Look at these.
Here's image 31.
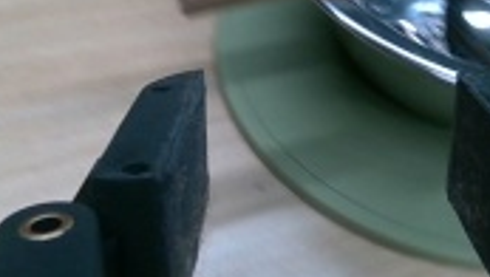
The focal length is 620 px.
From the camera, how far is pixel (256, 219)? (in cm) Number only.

16.6

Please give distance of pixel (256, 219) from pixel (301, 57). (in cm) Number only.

5.8

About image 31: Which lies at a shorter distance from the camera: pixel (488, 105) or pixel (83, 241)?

pixel (83, 241)

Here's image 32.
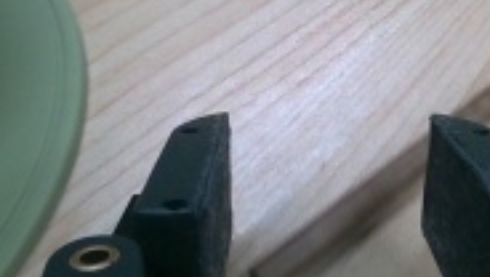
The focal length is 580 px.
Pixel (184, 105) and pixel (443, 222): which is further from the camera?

pixel (184, 105)

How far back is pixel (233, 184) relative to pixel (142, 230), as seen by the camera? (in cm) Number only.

5.1

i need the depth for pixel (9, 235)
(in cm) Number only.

11.3

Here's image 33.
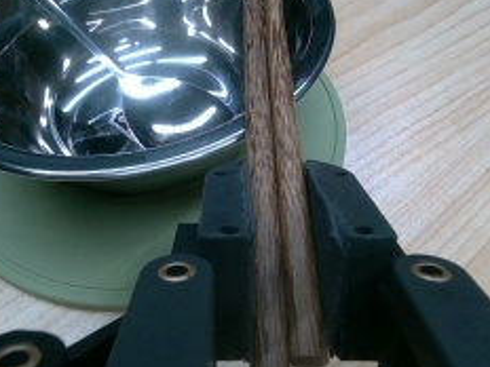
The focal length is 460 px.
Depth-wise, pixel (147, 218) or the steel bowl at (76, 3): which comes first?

pixel (147, 218)

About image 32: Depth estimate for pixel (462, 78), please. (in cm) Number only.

13.6

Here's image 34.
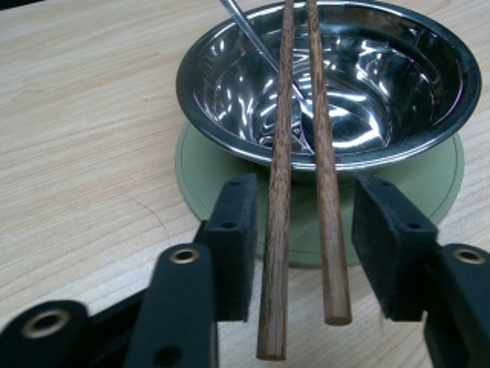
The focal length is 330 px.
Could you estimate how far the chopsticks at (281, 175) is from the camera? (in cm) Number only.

8.9

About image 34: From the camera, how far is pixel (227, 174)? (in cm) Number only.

17.9

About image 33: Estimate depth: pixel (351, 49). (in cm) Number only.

21.8

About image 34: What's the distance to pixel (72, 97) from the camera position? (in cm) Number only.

24.8

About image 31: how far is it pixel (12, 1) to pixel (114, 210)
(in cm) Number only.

16.0

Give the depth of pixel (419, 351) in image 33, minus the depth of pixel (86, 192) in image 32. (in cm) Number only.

-6.0

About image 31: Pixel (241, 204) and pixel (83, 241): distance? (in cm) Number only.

10.2

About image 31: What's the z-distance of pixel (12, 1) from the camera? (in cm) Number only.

21.0

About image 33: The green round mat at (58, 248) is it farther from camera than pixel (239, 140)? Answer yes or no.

yes

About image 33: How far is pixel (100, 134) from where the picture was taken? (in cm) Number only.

17.3

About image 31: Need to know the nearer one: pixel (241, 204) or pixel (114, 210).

pixel (114, 210)

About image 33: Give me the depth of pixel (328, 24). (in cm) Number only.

14.5

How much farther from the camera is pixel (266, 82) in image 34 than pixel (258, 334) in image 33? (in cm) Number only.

11.3

